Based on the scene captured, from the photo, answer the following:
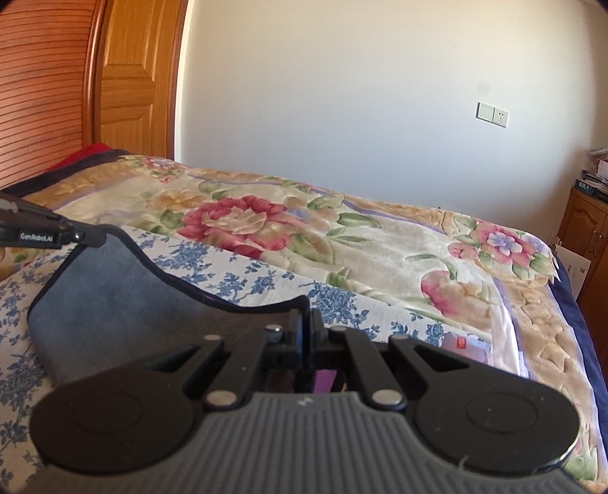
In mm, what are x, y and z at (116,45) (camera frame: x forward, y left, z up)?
(987, 1064, 1149)

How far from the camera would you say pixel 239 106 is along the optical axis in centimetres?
152.1

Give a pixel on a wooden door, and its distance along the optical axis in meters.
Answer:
[129, 84], 1.206 meters

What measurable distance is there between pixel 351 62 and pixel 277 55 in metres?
0.425

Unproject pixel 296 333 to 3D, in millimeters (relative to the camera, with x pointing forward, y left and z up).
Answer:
(97, 3, -30)

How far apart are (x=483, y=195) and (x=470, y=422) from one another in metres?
1.519

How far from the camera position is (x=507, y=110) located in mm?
1003

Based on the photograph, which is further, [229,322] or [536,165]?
[536,165]

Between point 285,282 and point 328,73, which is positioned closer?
point 285,282

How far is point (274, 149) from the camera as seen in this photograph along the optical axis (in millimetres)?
1567

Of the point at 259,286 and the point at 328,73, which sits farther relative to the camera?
the point at 328,73

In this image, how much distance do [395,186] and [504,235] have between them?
855mm

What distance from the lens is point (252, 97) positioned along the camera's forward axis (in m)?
1.470

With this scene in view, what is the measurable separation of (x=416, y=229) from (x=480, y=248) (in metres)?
0.166

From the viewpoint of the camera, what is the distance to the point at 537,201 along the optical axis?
111.2 centimetres

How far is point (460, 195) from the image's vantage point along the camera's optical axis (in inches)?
50.73

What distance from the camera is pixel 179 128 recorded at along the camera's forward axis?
67.72 inches

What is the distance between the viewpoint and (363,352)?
0.077m
